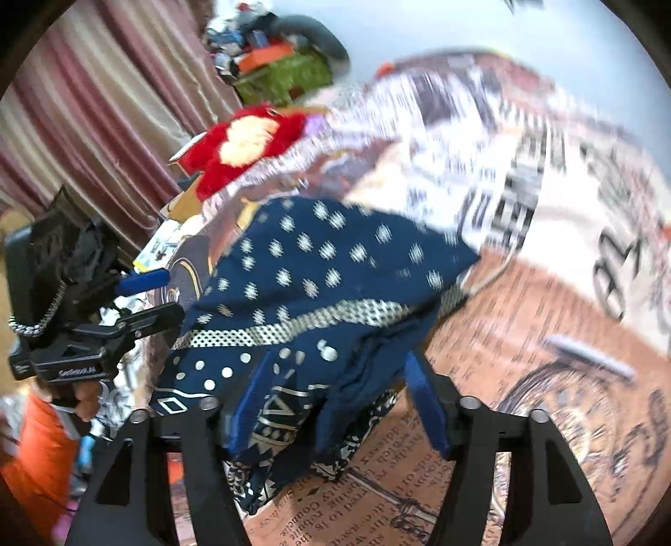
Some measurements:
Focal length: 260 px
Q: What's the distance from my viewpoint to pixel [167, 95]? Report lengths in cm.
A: ~97.6 cm
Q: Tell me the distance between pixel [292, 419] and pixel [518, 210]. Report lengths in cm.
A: ~27.1 cm
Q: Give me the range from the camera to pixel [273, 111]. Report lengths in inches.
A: ~18.7 in
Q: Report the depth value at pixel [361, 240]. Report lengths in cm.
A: ~17.2 cm
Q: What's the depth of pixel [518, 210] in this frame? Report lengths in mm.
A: ~210 mm
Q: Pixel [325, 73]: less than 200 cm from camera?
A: yes
